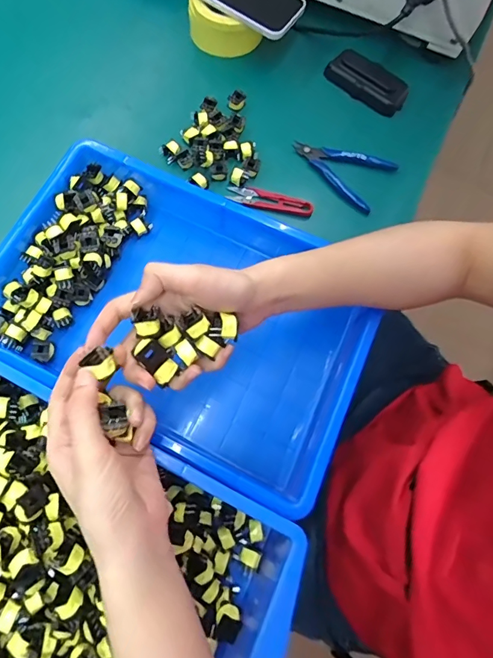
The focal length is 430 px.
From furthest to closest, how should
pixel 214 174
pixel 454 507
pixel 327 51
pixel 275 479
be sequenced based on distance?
pixel 327 51 → pixel 214 174 → pixel 275 479 → pixel 454 507

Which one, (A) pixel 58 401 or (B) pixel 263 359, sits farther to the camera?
(B) pixel 263 359

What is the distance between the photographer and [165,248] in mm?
495

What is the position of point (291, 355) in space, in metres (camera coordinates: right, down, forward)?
(0.045, 0.025, 0.472)

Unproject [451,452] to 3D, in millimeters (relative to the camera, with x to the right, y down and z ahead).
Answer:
(172, 101, 404)

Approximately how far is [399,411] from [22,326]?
435 mm

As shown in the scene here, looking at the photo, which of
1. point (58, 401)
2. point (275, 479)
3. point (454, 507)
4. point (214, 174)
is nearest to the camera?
point (58, 401)

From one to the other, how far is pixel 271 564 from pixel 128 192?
1.265 feet

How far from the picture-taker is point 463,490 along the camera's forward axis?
0.362 m

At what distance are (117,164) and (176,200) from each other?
7.6 cm

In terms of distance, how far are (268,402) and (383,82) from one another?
16.78 inches

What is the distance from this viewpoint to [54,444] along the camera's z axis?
29.9 centimetres

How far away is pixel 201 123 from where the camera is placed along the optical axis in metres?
0.506

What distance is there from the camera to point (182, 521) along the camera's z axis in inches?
14.83

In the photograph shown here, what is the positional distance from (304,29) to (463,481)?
1.853ft

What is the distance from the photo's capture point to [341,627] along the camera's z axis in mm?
580

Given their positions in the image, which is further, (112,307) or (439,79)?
(439,79)

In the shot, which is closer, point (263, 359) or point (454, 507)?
point (454, 507)

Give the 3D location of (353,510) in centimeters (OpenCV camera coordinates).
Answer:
(11.1, 19.0, 50.8)

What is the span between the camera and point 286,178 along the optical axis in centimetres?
51.1

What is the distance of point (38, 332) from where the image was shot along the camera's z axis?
0.428 metres

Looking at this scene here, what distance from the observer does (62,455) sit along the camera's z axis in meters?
0.283

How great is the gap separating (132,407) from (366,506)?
12.16 inches
